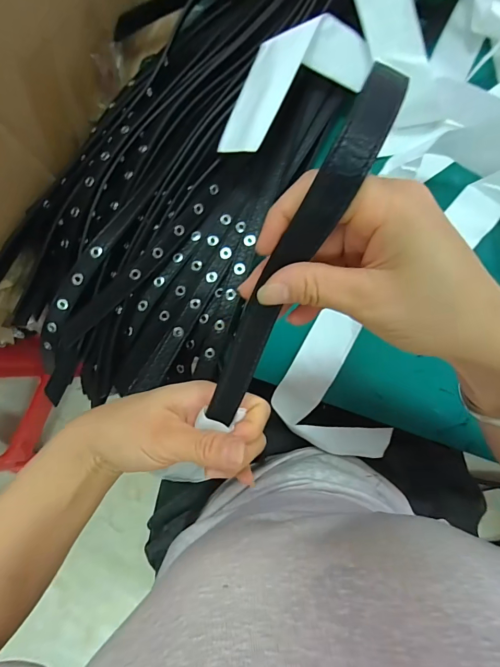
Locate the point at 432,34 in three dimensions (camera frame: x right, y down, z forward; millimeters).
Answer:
(206, -337, 419)

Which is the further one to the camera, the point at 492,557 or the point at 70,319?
the point at 70,319

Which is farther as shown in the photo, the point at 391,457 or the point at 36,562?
the point at 391,457

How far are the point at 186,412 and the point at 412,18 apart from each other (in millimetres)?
415

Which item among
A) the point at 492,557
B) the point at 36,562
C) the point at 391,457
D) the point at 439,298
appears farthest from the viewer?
the point at 391,457

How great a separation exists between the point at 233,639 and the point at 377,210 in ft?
0.716

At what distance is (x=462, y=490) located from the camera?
0.434 meters

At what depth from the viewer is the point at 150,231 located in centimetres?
36.0

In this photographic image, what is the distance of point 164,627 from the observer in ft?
0.680

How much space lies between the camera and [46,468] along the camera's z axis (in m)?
0.259

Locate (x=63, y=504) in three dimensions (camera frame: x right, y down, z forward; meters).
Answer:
(-0.129, 0.119, 0.258)

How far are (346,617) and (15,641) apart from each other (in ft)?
3.800

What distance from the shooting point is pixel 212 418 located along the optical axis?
9.11 inches

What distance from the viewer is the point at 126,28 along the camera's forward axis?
0.382 metres

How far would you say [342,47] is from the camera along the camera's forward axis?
1.212ft

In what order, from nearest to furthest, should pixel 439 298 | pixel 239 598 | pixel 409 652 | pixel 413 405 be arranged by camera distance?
pixel 439 298, pixel 409 652, pixel 239 598, pixel 413 405

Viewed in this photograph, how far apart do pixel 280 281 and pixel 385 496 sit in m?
0.326

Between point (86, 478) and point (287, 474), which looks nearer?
point (86, 478)

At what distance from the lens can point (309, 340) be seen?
0.386 m

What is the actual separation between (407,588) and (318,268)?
0.188 metres

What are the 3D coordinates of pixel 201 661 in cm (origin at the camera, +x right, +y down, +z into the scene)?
(-2.4, 16.0, 18.1)

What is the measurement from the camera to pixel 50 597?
1.025 meters

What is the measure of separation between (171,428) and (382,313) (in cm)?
14.0
